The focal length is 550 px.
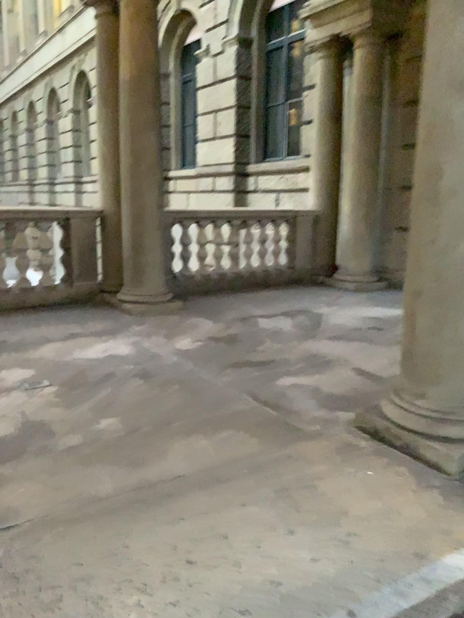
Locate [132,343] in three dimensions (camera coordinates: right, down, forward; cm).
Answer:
(-75, 26, 416)

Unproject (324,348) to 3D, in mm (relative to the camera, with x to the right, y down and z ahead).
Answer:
(685, 291, 4076)

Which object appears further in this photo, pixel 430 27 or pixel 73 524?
pixel 430 27

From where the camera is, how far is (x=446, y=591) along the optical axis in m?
1.67

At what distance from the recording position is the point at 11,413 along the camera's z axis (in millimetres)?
2826

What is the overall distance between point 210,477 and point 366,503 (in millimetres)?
610

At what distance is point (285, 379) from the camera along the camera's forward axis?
11.2 ft

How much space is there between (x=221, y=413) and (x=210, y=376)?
57 cm

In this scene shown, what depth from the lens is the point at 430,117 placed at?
2.30 meters

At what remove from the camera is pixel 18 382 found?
327 centimetres

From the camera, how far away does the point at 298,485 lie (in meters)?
2.19

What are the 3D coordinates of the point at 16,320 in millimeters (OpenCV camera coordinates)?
(-1896, 96, 4819)

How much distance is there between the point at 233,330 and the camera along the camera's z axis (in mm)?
4559

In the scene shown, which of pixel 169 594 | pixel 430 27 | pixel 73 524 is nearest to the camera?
pixel 169 594

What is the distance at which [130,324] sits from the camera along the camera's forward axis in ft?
15.6

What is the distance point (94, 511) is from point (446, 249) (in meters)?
1.73

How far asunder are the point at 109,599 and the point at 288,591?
51cm

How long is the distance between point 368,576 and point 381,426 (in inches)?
42.3

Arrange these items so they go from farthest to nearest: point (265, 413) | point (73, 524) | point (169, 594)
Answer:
point (265, 413) → point (73, 524) → point (169, 594)

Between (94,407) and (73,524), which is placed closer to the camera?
(73,524)

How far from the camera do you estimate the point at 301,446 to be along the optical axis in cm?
253

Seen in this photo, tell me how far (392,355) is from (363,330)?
68 centimetres

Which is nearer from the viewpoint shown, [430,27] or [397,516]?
[397,516]
